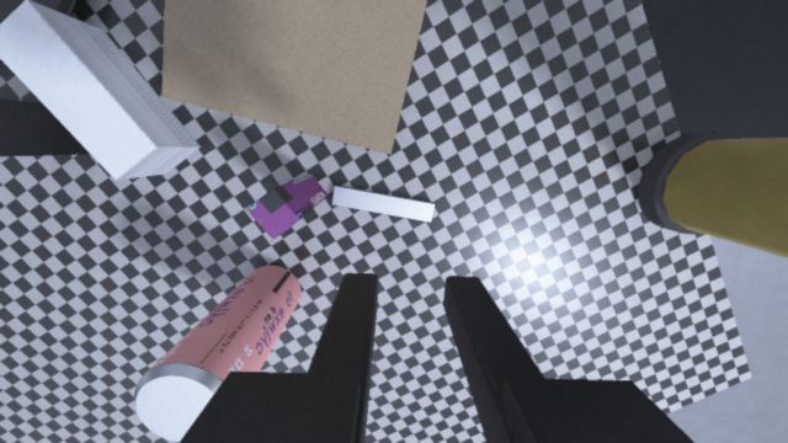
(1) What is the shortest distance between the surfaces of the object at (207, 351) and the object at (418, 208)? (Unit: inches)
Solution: 3.2
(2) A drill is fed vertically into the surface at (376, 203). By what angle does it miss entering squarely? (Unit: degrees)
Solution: 0
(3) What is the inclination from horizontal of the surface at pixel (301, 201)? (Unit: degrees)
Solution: 90
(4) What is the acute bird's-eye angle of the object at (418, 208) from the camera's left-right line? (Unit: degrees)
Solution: 11
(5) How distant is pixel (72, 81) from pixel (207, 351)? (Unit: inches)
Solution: 7.7
